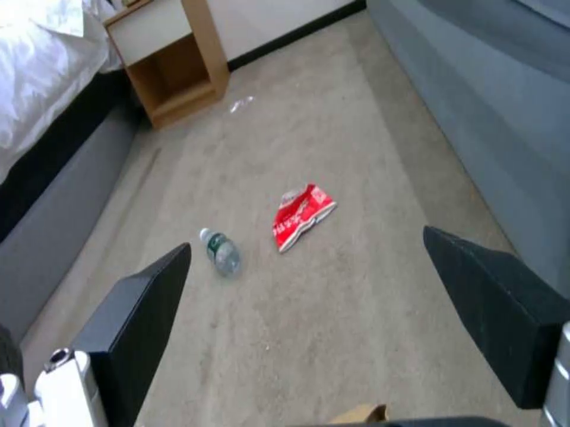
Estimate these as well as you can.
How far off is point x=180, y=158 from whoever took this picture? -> 124.7 cm
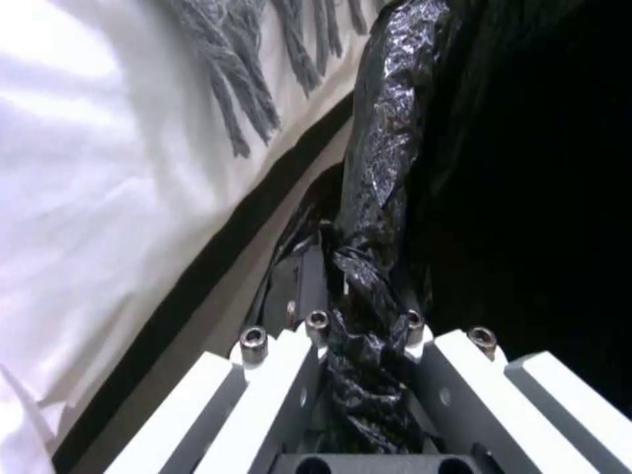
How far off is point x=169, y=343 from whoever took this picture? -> 36.7 cm
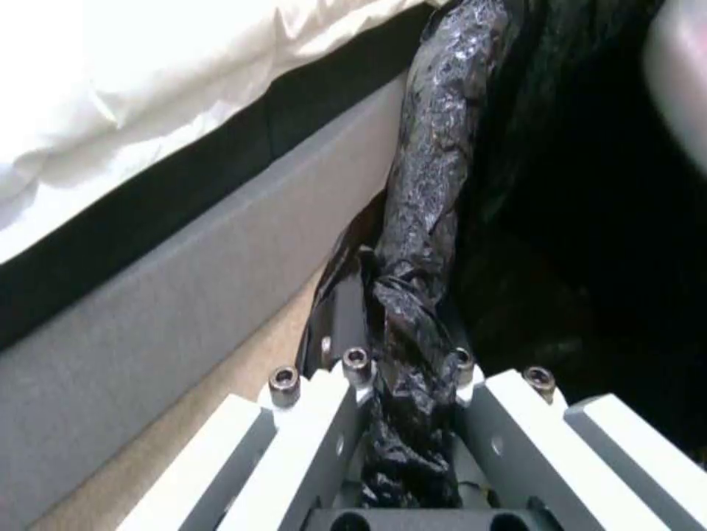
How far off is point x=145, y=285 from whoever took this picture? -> 43.5 cm
